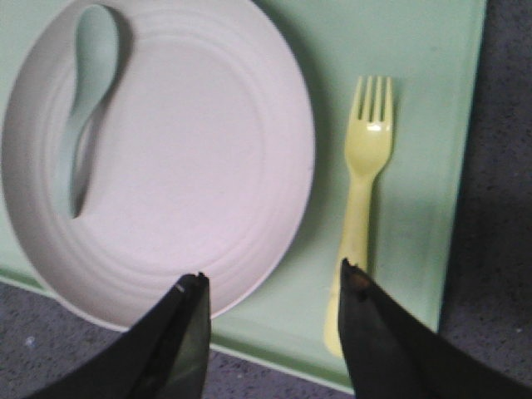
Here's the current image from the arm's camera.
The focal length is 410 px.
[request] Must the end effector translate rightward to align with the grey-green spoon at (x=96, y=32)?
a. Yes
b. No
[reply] b
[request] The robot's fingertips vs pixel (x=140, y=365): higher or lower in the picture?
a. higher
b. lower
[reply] a
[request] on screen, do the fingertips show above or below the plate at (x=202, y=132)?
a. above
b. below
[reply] b
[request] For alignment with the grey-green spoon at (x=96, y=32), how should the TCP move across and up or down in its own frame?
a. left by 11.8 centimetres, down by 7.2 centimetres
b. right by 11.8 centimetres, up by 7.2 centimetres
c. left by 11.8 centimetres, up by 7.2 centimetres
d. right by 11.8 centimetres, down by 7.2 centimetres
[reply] c
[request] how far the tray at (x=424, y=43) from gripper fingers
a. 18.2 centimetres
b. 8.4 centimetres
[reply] a
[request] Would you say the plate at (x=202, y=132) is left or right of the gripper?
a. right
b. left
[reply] b
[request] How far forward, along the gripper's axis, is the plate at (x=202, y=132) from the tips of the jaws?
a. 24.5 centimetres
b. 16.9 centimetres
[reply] b
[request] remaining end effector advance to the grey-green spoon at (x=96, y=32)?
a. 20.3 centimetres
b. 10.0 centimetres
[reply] a
